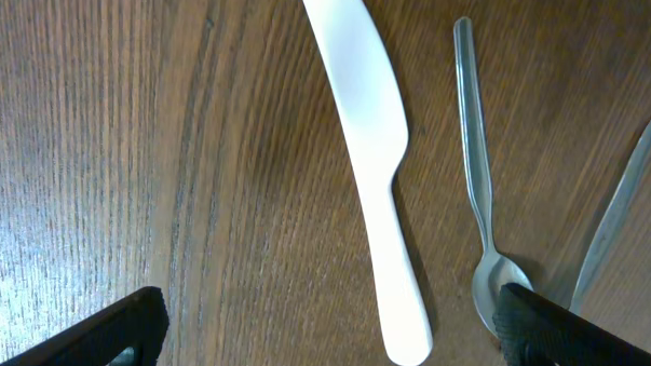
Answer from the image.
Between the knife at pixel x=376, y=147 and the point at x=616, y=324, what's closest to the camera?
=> The knife at pixel x=376, y=147.
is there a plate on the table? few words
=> No, no plate.
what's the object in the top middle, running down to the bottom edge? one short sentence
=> It's a white table knife.
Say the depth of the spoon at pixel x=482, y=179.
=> 0.140 m.
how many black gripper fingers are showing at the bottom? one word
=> Two
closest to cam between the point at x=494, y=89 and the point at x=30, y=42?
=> The point at x=30, y=42.
